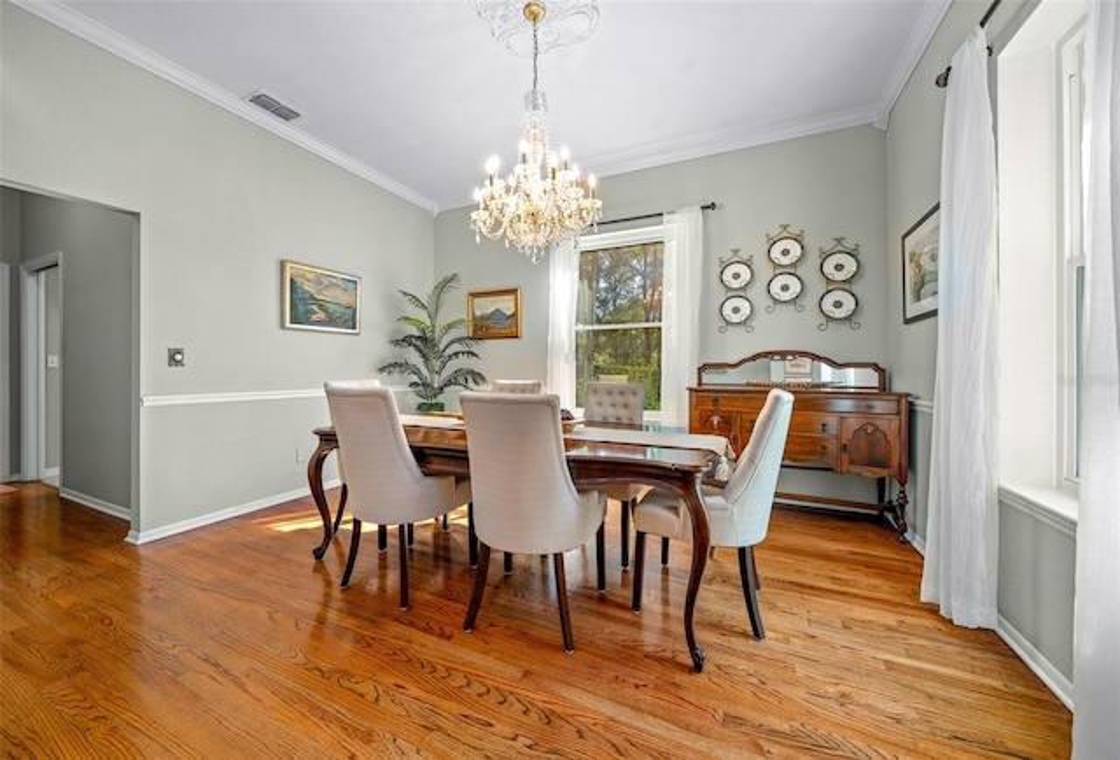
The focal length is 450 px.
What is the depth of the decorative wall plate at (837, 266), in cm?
338.9
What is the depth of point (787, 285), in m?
3.541
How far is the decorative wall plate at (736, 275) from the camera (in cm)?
369.8
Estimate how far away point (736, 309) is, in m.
3.686
